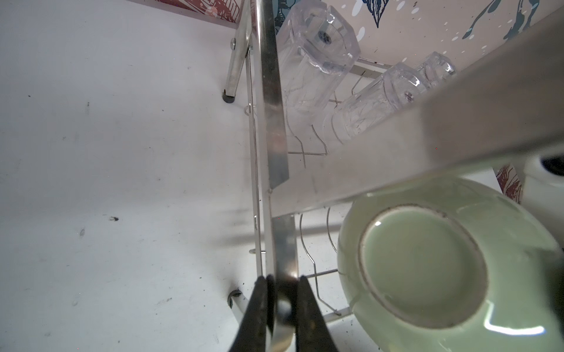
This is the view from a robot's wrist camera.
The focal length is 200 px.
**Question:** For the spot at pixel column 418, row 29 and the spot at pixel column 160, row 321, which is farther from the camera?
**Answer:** the spot at pixel column 418, row 29

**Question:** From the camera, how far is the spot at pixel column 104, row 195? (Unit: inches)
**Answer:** 7.4 inches

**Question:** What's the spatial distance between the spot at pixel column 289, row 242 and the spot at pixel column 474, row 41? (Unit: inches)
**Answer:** 26.4 inches

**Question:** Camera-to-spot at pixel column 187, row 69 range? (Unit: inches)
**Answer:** 10.2 inches

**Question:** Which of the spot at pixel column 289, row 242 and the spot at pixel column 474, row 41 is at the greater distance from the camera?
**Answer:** the spot at pixel column 474, row 41

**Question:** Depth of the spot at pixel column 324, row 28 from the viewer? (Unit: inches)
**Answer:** 6.4 inches

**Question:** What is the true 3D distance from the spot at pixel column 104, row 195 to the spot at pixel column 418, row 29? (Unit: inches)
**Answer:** 23.4 inches

